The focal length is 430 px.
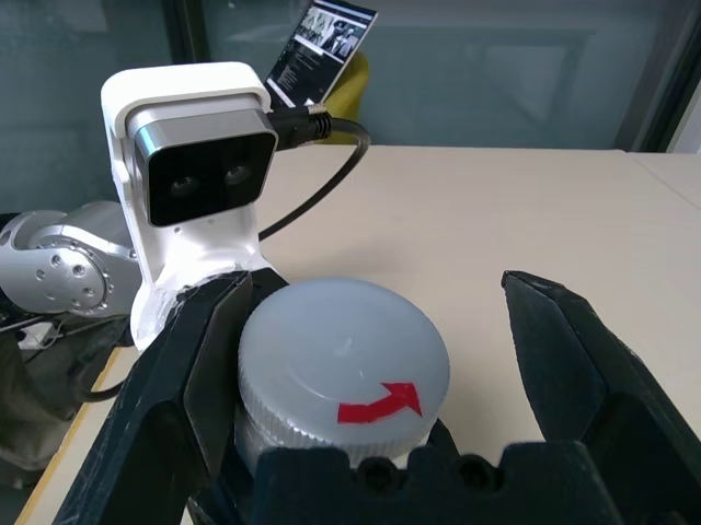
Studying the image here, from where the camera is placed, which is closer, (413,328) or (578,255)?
(413,328)

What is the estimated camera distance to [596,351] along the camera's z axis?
0.273 feet

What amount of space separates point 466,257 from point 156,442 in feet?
1.259

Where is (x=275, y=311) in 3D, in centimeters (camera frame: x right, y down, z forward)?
(-1.7, 1.2, 10.6)

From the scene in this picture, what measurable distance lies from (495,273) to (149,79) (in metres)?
0.337

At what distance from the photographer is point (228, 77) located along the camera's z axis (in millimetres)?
143

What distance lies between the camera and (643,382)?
76 mm

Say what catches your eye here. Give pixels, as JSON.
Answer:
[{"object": "red arrow", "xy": [379, 404]}, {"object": "black card", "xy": [321, 49]}]

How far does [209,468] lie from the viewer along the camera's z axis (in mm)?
82

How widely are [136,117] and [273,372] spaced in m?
0.093

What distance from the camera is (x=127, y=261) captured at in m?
0.197

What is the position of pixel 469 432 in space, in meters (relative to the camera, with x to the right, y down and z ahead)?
(0.078, 0.105, 0.264)

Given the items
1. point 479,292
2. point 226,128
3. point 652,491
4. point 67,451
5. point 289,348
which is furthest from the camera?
point 479,292

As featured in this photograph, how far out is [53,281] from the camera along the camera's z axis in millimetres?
198

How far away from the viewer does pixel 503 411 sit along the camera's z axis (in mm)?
276

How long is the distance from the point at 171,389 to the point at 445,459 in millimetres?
47

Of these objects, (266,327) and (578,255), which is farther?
(578,255)

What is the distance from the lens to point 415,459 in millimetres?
61
